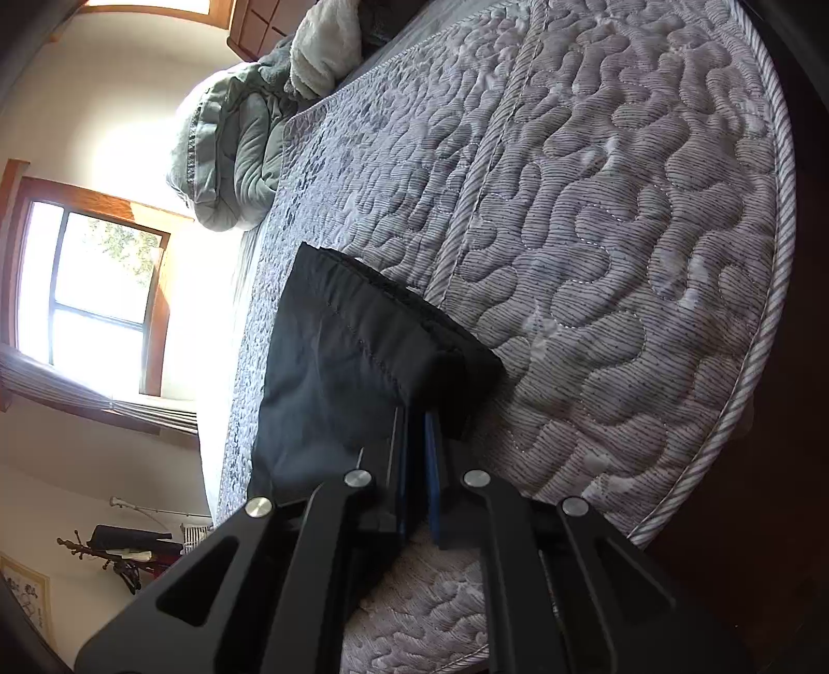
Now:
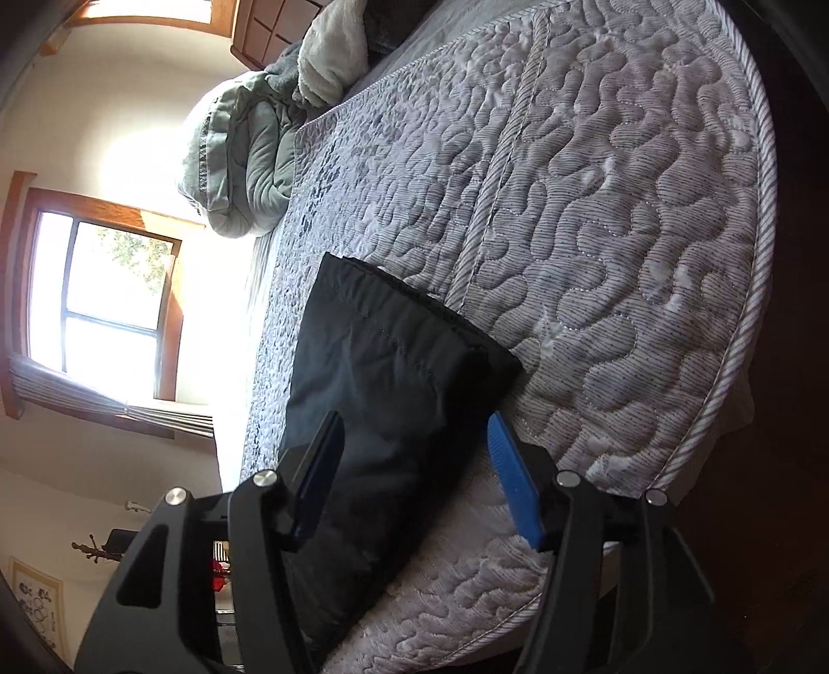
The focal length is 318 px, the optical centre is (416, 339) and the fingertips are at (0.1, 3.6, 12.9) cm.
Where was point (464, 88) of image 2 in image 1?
[455, 72]
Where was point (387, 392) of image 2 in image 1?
[353, 396]
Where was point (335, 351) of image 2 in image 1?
[306, 349]
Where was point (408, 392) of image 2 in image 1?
[373, 397]
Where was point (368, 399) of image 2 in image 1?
[334, 403]
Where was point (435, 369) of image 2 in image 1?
[401, 373]
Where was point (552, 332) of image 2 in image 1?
[545, 330]
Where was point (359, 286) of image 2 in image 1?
[331, 278]
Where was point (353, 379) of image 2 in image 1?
[320, 381]
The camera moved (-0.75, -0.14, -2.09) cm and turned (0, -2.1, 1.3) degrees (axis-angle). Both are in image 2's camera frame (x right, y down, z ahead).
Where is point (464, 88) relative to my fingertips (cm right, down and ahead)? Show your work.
Match in image 1: (455, 72)
Lens distortion: too large to triangulate
Depth: about 20.9 cm
Right of the camera: about 4.1 cm
Down from the camera: about -21.6 cm
From the fingertips = (right, down, depth) - fingertips = (4.1, -21.6, 20.9) - (0.1, 3.6, 12.9) = (4.0, -25.2, 8.0) cm
Between the fingers? no
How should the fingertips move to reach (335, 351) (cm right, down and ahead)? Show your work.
Match in image 1: (306, 349)
Lens distortion: too large to triangulate
Depth: about 22.9 cm
Right of the camera: about -6.0 cm
Down from the camera: about 0.9 cm
From the fingertips = (right, down, depth) - fingertips = (-6.0, 0.9, 22.9) - (0.1, 3.6, 12.9) = (-6.1, -2.7, 10.0) cm
Between the fingers? no
